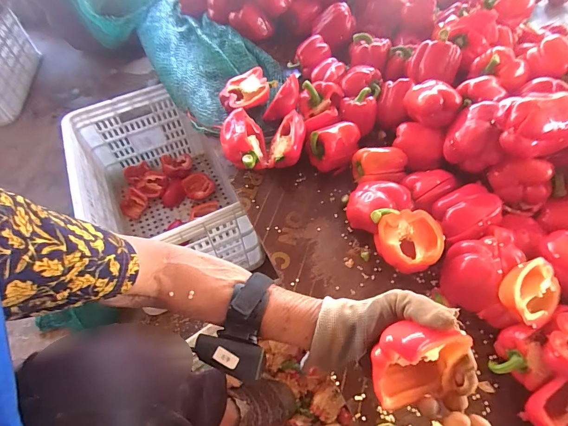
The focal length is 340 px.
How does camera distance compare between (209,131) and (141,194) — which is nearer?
(209,131)

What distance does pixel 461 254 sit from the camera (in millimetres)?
457

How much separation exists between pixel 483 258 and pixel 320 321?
0.247 metres

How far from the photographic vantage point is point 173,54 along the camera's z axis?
84.8 cm

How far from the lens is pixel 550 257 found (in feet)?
1.432

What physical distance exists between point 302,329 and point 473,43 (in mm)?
680

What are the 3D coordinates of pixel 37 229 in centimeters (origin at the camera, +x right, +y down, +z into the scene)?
(-16.7, 1.1, 23.0)

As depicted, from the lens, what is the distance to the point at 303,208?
1.973ft

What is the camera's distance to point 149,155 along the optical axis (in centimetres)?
108.1

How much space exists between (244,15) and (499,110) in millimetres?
642

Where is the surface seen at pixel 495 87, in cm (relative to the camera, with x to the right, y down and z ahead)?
(35.7, -21.2, 57.1)

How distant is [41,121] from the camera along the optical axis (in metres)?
1.331

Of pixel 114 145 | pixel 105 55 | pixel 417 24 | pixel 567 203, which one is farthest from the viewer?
pixel 105 55

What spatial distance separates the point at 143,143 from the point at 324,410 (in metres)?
0.887

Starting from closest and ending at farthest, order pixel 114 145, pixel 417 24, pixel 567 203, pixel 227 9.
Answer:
pixel 567 203
pixel 417 24
pixel 227 9
pixel 114 145

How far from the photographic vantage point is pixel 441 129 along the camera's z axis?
576 mm

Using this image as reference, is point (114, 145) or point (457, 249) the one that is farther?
point (114, 145)

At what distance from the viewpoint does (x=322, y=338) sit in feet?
1.089

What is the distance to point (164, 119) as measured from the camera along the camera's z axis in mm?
1020

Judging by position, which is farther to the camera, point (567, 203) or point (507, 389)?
point (567, 203)

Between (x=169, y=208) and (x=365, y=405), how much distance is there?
81.0 cm

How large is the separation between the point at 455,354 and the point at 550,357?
7.39 inches

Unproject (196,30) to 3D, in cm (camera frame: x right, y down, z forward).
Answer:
(-21.9, -45.8, 85.3)
